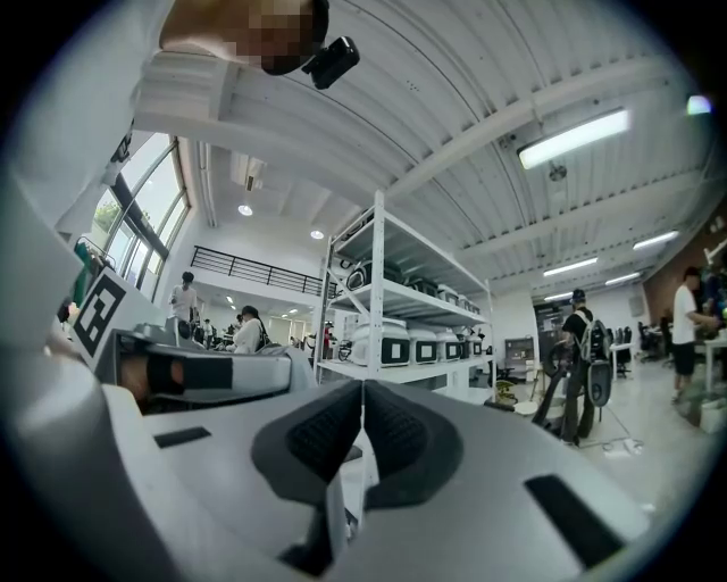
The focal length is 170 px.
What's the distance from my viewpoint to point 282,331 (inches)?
230.4 in
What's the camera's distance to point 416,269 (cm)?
158.5 cm
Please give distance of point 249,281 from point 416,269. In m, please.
5.878 m
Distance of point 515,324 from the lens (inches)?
157.5 in
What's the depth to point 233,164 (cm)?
326.8 cm
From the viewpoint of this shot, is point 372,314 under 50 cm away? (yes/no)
no
